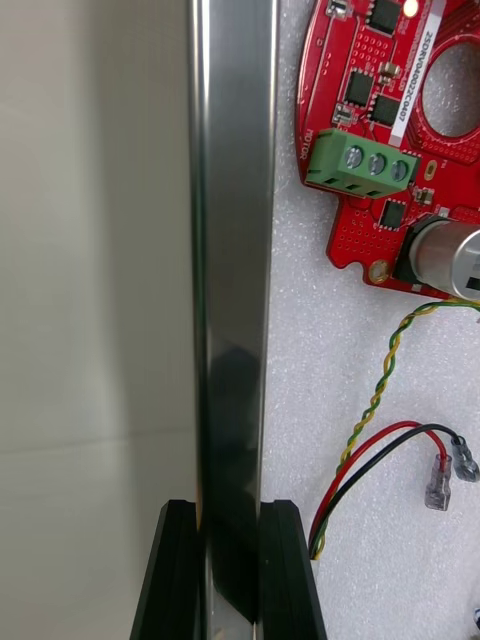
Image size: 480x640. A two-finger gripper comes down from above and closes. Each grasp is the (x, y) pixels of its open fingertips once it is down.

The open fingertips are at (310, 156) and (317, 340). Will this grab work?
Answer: No

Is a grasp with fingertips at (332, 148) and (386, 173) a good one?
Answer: No

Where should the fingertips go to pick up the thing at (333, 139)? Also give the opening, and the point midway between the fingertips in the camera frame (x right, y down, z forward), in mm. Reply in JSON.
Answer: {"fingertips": [[355, 260], [359, 46]], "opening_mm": 59, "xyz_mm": [37, -46, 115]}

